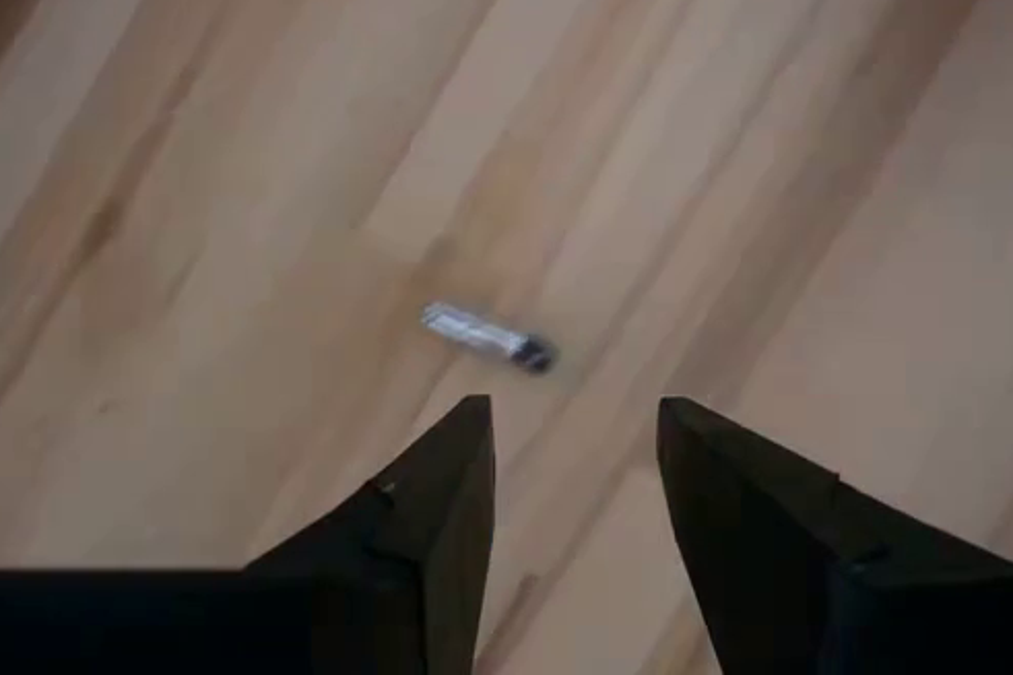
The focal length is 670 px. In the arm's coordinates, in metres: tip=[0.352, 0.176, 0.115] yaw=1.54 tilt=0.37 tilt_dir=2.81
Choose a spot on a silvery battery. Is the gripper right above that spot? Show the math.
Silvery battery: at (487, 335)
Spot straight below the gripper: (507, 370)
Error right in the picture ≈ -0.006 m
Error up in the picture ≈ 0.012 m
Picture right, in the arm's axes = (cos(yaw), sin(yaw)) = (cos(1.54), sin(1.54)) = (0.031, 1.000)
Picture up, in the arm's axes = (-sin(yaw), cos(yaw)) = (-1.000, 0.031)
Move = error right × picture right + error up × picture up = -0.006 × (0.031, 1.000) + 0.012 × (-1.000, 0.031) = (-0.012, -0.006) m
New position = tip + move = (0.352, 0.176) + (-0.012, -0.006) = (0.340, 0.170) m
Distance to move = √((-0.012)² + (-0.006)²) = 0.013 m
Lined up (within 0.02 m)? 0.013 < 0.02, so yes
